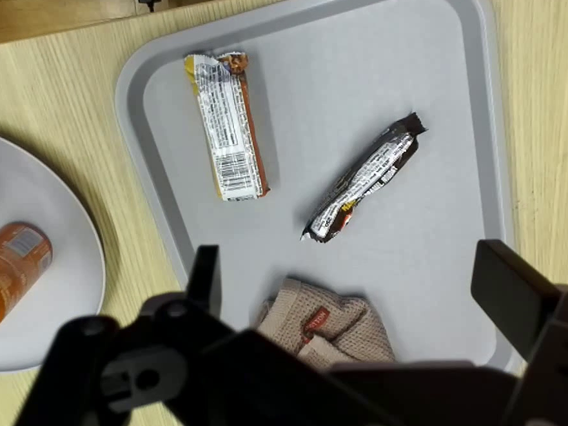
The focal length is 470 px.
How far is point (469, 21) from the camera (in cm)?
36.0
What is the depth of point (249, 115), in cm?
37.5
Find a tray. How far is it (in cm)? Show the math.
Position in the image: (303, 143)
Opposite edges: (146, 197), (507, 170)
Size in pixels = sqrt((507 - 146)**2 + (197 - 170)**2) = 362 px
Real size ~ 30.8 cm
Depth = focal length * real size / size in pixels = 470 * 30.8 / 362 = 40.0 cm
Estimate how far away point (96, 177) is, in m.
0.43
